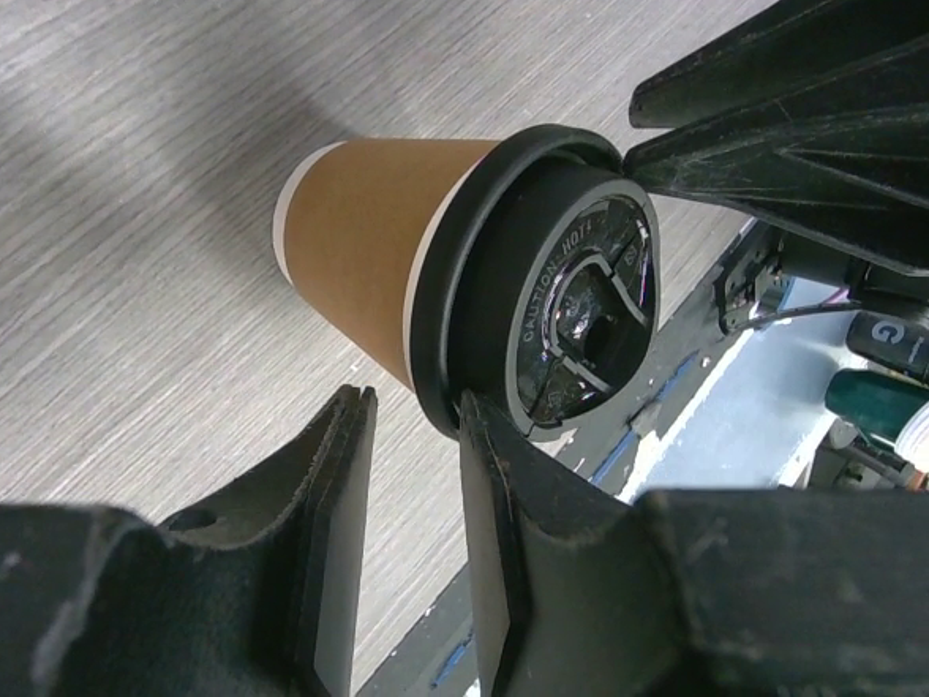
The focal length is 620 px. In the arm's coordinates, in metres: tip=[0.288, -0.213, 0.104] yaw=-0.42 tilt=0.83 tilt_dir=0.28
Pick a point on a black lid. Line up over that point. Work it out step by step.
Black lid: at (560, 299)
Where the gripper would land: (412, 397)
Gap right in the image ≈ 0.033 m
Gap up in the image ≈ 0.022 m
Image right, in the arm's axes = (cos(yaw), sin(yaw)) = (cos(-0.42), sin(-0.42)) = (0.913, -0.408)
Image up, in the arm's axes = (-sin(yaw), cos(yaw)) = (0.408, 0.913)
Move = gap right · image right + gap up · image up = 0.033 · (0.913, -0.408) + 0.022 · (0.408, 0.913) = (0.039, 0.007) m
New position = tip + move = (0.288, -0.213) + (0.039, 0.007) = (0.327, -0.206) m
Distance to move = √(0.039² + 0.007²) = 0.040 m
Lined up to begin with (within 0.02 m)? 0.040 ≥ 0.02, so no
